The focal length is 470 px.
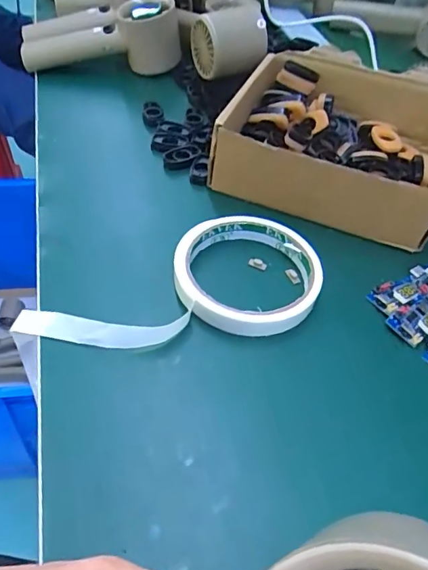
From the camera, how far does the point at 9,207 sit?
0.911 meters

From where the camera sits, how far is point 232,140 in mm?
333

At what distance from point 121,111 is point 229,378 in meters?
0.300

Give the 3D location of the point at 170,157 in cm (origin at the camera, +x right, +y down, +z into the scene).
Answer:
(-3.6, -10.5, 38.7)

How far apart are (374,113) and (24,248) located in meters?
0.811

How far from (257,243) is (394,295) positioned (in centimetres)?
9.4

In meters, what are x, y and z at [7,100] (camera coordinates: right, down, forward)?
(-0.368, -0.330, 0.813)

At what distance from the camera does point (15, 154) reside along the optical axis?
92.9 centimetres

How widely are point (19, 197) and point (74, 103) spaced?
1.676 ft

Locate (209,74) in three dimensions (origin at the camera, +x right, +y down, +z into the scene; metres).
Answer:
(-0.005, -0.195, 0.438)

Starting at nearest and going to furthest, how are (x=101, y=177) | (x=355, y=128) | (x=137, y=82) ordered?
(x=101, y=177) → (x=355, y=128) → (x=137, y=82)

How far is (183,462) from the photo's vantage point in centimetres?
23.2

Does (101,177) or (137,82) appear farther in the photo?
(137,82)

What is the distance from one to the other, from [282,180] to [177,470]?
0.208 metres

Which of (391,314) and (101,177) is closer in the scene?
(391,314)

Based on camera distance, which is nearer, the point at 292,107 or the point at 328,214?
the point at 328,214

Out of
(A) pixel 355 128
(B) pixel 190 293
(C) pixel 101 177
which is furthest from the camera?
(A) pixel 355 128

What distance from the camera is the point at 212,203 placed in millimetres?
370

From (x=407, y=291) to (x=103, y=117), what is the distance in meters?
0.307

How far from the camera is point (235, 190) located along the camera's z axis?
363mm

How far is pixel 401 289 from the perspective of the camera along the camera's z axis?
0.304m

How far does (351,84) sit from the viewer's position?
0.413 metres

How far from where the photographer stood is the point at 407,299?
0.992ft
